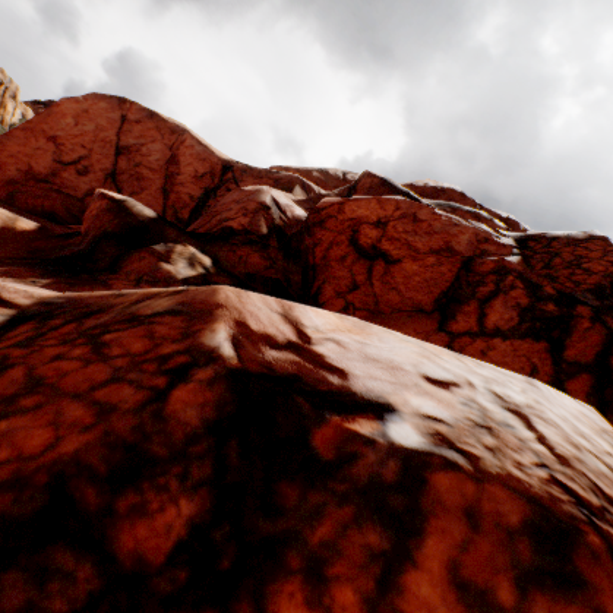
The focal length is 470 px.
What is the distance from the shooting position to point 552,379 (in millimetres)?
13132

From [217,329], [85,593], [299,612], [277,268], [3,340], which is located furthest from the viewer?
[277,268]

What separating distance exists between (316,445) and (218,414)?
87cm

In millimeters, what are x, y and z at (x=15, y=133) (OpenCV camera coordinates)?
(-17139, -10178, 25749)

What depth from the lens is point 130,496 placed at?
3698 millimetres

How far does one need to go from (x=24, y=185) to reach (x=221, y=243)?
1525 cm

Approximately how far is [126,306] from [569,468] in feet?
16.5

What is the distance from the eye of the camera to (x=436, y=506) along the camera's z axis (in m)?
3.91

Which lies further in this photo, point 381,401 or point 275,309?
point 275,309

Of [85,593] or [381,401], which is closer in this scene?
[85,593]

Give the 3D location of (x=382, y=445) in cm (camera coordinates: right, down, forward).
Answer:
(62, 111, 405)

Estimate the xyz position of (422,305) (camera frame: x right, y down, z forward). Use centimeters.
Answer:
(345, -12, 1434)

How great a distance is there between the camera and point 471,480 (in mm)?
3964

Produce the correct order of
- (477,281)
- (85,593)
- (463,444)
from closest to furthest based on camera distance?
(85,593)
(463,444)
(477,281)

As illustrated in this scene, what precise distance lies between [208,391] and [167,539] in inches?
44.1

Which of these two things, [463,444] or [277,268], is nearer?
[463,444]

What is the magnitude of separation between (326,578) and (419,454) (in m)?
1.16

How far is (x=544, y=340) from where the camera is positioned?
13.3 m

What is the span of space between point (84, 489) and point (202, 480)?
0.89 m

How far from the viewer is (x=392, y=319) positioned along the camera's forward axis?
14097 mm

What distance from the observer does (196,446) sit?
402cm

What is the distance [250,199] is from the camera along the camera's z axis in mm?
18995

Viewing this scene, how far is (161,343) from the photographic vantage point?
4.69 m
